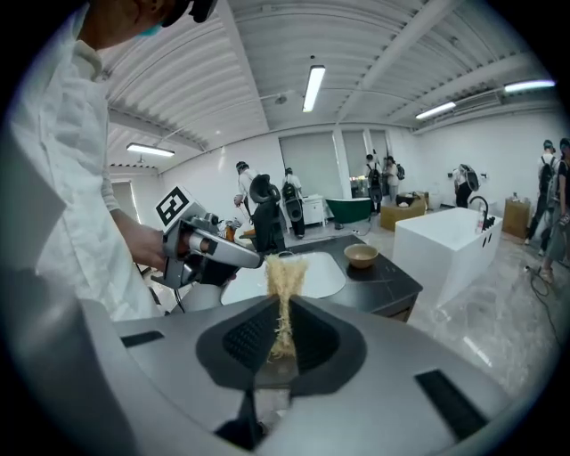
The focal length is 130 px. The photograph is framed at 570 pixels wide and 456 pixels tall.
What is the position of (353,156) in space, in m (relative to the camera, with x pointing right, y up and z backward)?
(1.985, 2.176, -3.483)

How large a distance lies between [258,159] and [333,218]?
2.636 m

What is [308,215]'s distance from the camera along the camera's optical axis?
3.415 meters

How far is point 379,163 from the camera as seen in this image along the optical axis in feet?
10.950

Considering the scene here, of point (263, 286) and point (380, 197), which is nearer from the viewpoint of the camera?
point (263, 286)

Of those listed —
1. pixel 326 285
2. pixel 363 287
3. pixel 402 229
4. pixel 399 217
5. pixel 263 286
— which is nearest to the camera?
pixel 363 287

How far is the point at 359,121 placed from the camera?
2.860 metres

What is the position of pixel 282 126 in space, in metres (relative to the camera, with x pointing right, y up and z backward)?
(-0.101, 2.659, -2.996)

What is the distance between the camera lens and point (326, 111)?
103.25 inches

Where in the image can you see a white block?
[445, 241]

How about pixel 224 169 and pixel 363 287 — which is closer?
pixel 363 287

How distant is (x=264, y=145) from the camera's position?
3.267 m

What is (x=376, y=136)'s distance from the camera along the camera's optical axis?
10.323 feet

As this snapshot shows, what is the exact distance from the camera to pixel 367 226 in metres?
2.729

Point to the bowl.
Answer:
[361,256]

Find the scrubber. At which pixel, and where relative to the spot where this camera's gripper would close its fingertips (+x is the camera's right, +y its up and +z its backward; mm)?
(285, 277), offset (6, 7, -16)

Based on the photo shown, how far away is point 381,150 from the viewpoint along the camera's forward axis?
3236mm

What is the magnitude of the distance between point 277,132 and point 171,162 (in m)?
3.128

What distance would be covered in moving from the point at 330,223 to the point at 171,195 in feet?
11.806

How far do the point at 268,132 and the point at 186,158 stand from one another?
245.2 centimetres
